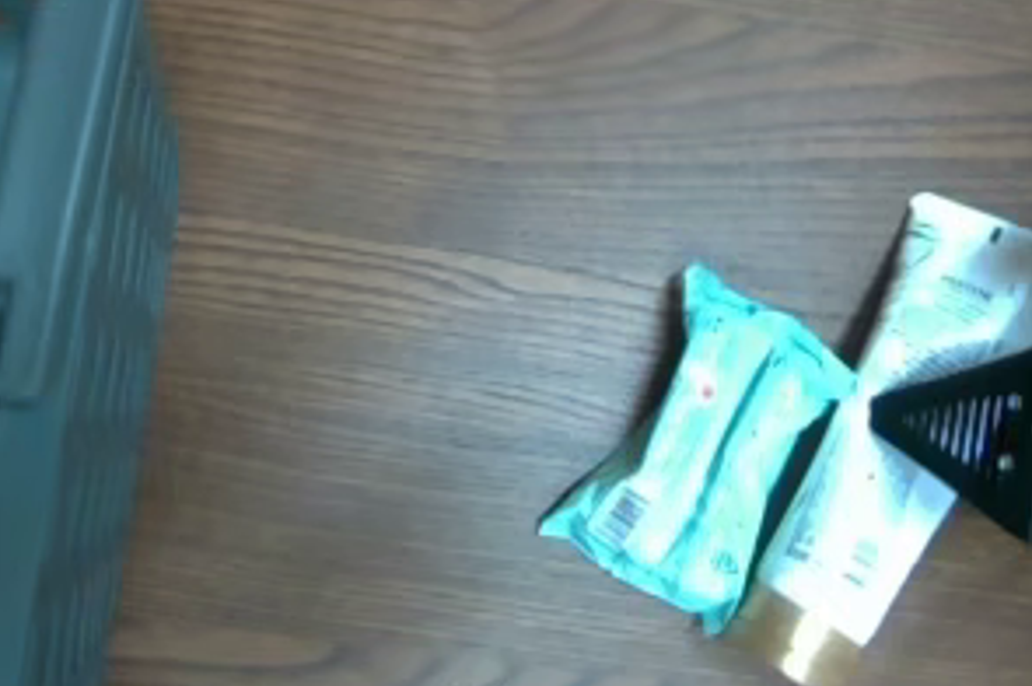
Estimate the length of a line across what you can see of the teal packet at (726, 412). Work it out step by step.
Real size ~ 12.2 cm
Edges: (629, 582), (782, 315)
Size in pixels = sqrt((782 - 629)**2 + (582 - 315)**2) = 308 px
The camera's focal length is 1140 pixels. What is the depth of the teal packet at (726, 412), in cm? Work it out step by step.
Distance from the camera = focal length * real size / size in pixels = 1140 * 12.2 / 308 = 45.2 cm
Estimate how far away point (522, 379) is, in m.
0.471
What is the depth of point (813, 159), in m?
0.496
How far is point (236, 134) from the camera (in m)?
0.473
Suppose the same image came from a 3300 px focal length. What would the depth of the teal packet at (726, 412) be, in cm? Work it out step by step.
Distance from the camera = focal length * real size / size in pixels = 3300 * 12.2 / 308 = 130.7 cm
